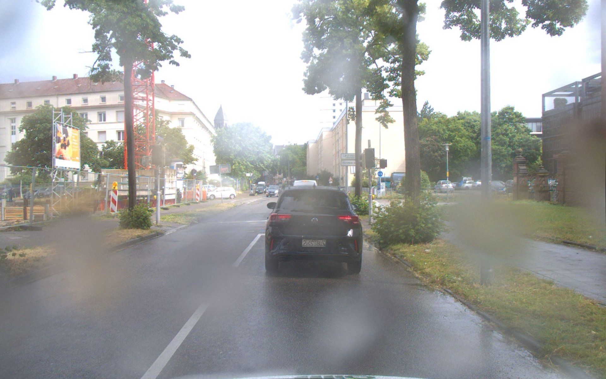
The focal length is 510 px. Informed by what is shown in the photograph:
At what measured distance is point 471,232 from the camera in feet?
51.0

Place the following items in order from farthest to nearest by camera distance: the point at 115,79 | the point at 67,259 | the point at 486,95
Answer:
the point at 115,79 > the point at 67,259 > the point at 486,95

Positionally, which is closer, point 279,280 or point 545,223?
point 279,280

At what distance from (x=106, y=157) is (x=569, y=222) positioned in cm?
6359

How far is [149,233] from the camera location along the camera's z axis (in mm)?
16616

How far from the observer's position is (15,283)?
848 centimetres

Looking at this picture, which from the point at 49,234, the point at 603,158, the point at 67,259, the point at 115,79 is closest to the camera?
the point at 67,259

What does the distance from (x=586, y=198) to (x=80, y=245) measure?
79.6 ft

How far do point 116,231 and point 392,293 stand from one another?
35.9 feet

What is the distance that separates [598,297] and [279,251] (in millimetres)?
4712

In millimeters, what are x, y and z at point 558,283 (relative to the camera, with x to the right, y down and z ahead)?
(3726, 1372, 7578)

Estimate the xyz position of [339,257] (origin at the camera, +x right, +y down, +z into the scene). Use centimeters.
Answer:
(53, 115, 856)

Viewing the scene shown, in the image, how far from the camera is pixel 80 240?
44.9 ft

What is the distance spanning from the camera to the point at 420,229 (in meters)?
12.8

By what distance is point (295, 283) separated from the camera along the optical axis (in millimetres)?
8459

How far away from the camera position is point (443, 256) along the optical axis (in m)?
10.5

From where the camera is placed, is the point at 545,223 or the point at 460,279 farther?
the point at 545,223

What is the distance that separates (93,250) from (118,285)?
4274mm

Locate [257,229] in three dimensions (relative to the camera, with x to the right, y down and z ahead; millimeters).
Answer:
(-863, 693, 8678)

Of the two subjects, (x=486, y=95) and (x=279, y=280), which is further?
(x=279, y=280)

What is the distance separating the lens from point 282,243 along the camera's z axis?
8671mm

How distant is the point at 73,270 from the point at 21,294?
2.27 meters

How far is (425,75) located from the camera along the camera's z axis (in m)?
25.4
